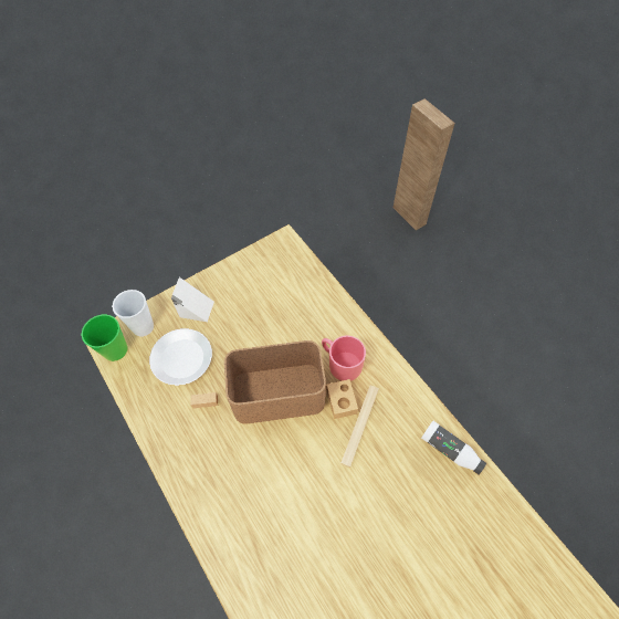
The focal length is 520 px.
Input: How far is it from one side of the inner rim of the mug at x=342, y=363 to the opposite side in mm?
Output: roughly 73 mm
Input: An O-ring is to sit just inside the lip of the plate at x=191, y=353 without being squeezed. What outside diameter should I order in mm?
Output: roughly 140 mm
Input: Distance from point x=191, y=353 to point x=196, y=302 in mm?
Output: roughly 124 mm
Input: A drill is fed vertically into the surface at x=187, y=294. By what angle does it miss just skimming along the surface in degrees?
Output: roughly 38 deg
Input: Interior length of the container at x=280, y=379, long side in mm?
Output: roughly 195 mm
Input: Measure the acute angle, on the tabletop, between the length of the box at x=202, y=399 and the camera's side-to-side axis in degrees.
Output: roughly 7 deg
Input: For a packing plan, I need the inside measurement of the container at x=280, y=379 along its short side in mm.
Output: roughly 116 mm
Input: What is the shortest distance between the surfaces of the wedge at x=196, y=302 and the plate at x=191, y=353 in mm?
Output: roughly 35 mm
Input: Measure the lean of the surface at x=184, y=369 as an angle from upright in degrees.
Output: roughly 90 deg
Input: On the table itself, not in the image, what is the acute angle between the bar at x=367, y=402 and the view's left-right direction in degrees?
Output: roughly 68 deg
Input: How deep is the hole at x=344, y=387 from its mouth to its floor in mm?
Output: roughly 22 mm
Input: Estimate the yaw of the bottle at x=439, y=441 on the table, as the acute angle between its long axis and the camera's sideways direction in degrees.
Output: roughly 39 deg
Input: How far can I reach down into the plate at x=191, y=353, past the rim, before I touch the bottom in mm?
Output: roughly 13 mm
